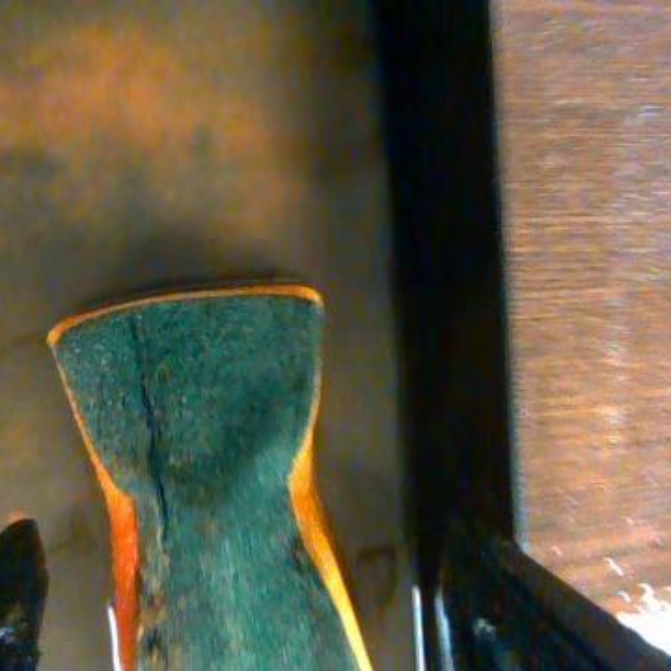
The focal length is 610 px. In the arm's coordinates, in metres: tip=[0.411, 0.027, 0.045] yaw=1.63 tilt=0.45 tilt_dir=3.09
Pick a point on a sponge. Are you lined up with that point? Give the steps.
Sponge: pixel (191, 366)
Going straight down, the gripper lands at: (235, 507)
Error right in the image ≈ -0.009 m
Error up in the image ≈ 0.028 m
Image right, in the arm's axes = (cos(yaw), sin(yaw)) = (cos(1.63), sin(1.63)) = (-0.059, 0.998)
Image up, in the arm's axes = (-sin(yaw), cos(yaw)) = (-0.998, -0.059)
Move = error right * image right + error up * image up = -0.009 * (-0.059, 0.998) + 0.028 * (-0.998, -0.059) = (-0.027, -0.011) m
Goal = tip + move = (0.411, 0.027) + (-0.027, -0.011) = (0.384, 0.016) m
Distance to move = sqrt((-0.027)^2 + (-0.011)^2) = 0.029 m
Lined up (within 0.02 m)? 0.029 >= 0.02, so no
